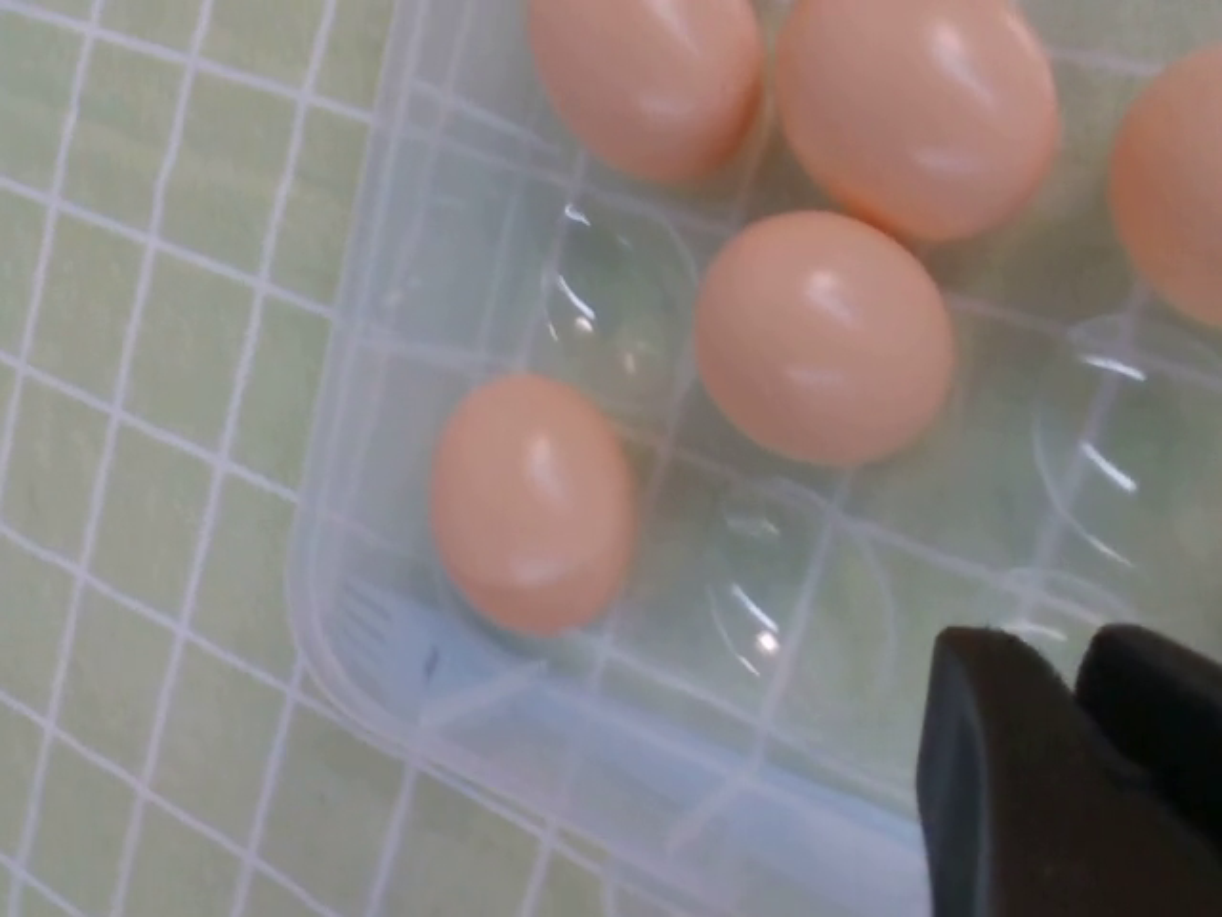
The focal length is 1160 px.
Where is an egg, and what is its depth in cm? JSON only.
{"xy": [531, 499], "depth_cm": 22.0}
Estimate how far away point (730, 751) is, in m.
0.250
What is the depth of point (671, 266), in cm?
24.7
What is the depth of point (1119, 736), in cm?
10.6
